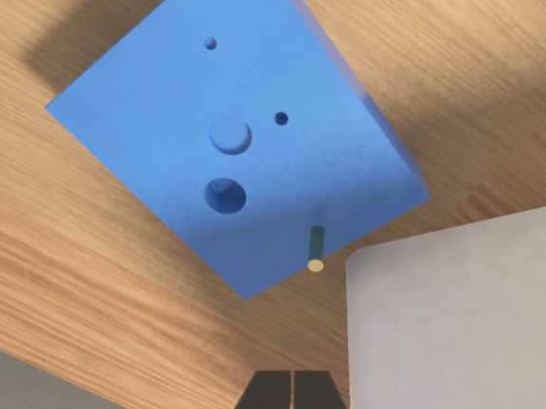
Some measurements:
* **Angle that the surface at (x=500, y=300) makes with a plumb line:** 0°
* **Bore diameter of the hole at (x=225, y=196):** 0.9 inches
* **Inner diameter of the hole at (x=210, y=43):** 0.2 inches
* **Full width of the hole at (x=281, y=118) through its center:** 0.3 inches
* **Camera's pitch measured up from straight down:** 33°
